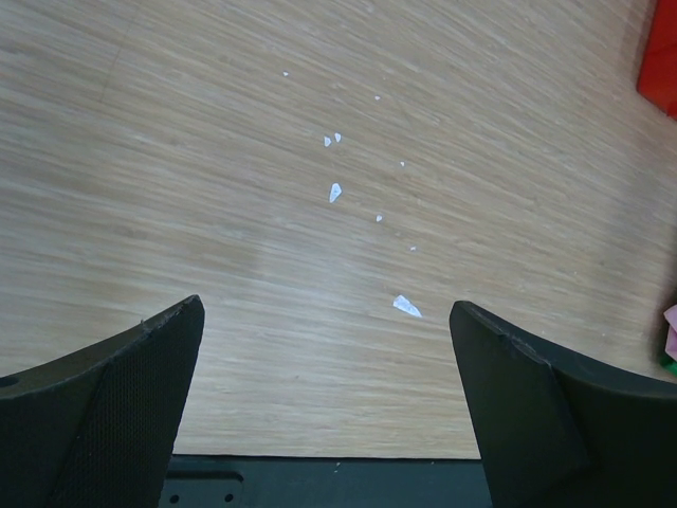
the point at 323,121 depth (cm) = 33.3
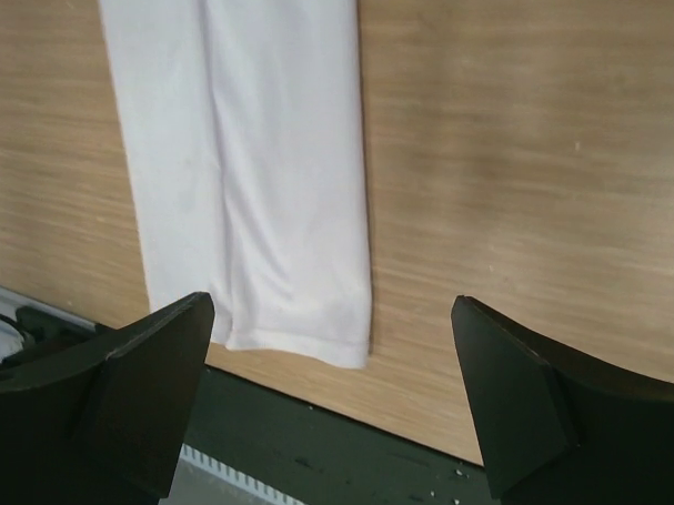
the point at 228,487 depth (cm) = 43.7
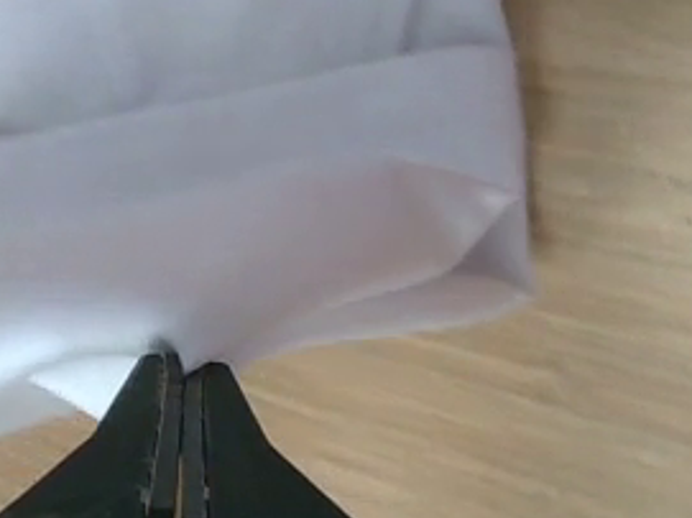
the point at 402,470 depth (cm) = 33.9
